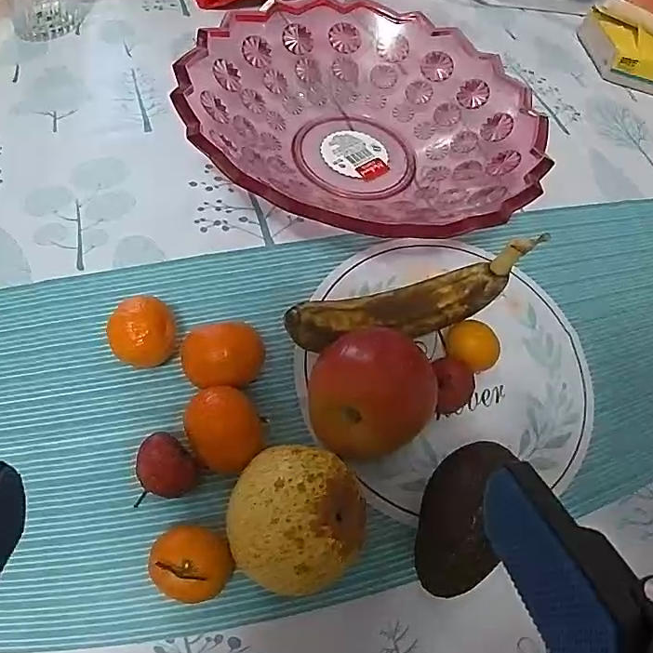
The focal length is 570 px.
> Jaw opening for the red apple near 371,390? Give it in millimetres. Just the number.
67
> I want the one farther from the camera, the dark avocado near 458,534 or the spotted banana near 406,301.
spotted banana
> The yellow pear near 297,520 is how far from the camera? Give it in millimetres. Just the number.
234
